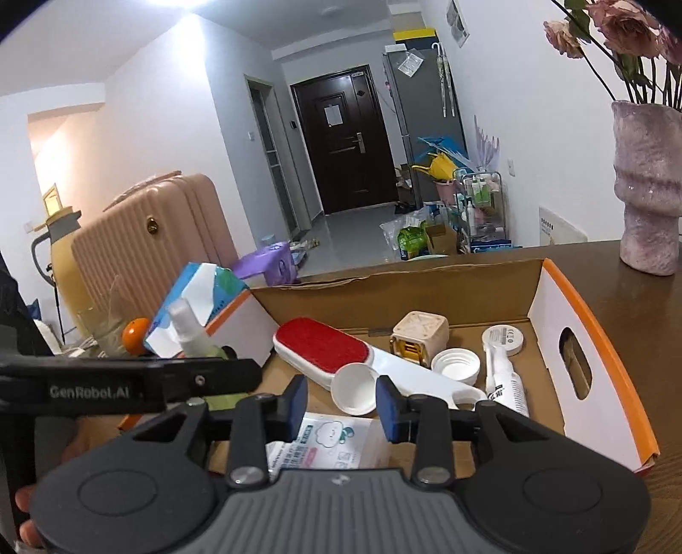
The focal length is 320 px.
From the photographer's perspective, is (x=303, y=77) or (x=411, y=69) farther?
(x=303, y=77)

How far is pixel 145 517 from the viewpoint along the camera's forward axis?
0.123ft

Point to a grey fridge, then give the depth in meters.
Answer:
(426, 106), 2.307 meters

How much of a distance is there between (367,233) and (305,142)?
6.620 ft

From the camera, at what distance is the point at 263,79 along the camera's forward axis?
3081 millimetres

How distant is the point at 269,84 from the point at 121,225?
3961 mm

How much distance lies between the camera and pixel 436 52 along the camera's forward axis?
2009 mm

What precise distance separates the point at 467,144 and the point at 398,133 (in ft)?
6.504

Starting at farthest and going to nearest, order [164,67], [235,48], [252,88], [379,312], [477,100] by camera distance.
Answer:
[252,88] → [235,48] → [164,67] → [477,100] → [379,312]

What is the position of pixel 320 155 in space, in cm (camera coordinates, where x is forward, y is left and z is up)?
(430.4, 33.3, 224.3)

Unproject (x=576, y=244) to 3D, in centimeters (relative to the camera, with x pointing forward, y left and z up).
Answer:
(42.2, -39.4, 10.6)

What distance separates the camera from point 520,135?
1.172 m

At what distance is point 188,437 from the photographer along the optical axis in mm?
67

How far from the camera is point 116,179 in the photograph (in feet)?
8.262

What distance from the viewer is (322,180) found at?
4480mm

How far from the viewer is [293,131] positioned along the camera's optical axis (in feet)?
12.770

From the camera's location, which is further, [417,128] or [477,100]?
[417,128]

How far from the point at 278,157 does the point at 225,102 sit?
1355 mm
